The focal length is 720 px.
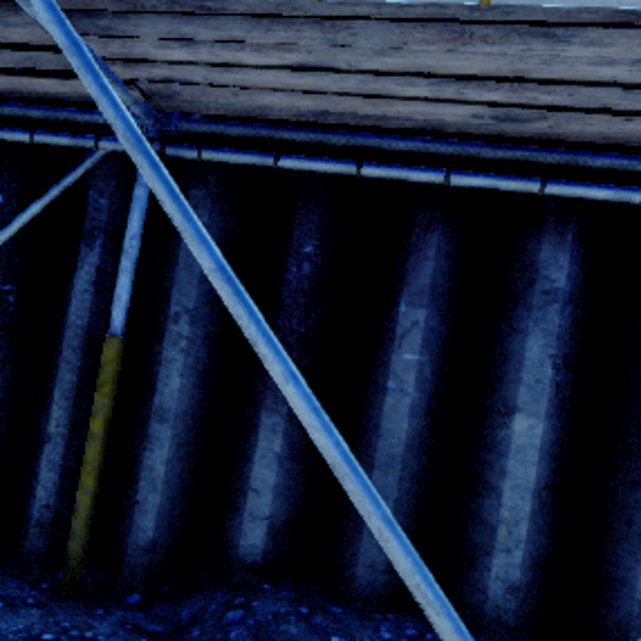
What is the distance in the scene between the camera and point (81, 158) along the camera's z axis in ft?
11.4

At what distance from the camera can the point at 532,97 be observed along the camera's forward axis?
97.8 inches

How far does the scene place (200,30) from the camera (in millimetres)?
2207

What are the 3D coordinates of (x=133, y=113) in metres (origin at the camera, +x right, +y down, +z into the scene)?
(-0.83, -0.91, 3.01)

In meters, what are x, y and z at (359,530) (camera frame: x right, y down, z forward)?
(0.13, 0.87, 3.09)

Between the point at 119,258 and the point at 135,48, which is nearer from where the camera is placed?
the point at 135,48

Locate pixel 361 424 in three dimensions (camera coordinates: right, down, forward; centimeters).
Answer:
(15, 44, 317)

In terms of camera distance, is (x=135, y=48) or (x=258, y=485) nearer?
(x=135, y=48)

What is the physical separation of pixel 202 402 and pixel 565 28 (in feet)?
6.81

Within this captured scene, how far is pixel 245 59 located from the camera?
2.40 metres

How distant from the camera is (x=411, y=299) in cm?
311

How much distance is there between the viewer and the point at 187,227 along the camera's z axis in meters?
1.49

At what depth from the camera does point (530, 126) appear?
2.72 m

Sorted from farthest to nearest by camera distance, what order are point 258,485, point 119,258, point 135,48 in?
1. point 119,258
2. point 258,485
3. point 135,48

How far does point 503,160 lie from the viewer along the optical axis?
3.26m

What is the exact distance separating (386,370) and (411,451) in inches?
13.6

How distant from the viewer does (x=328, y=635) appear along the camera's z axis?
2.77 m

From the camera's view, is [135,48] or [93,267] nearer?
[135,48]

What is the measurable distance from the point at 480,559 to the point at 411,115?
1.77 metres

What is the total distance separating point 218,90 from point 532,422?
1.79m

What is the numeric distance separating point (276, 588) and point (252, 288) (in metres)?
1.31

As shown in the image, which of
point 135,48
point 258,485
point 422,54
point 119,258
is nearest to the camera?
point 422,54

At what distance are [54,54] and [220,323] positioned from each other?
1.37 m
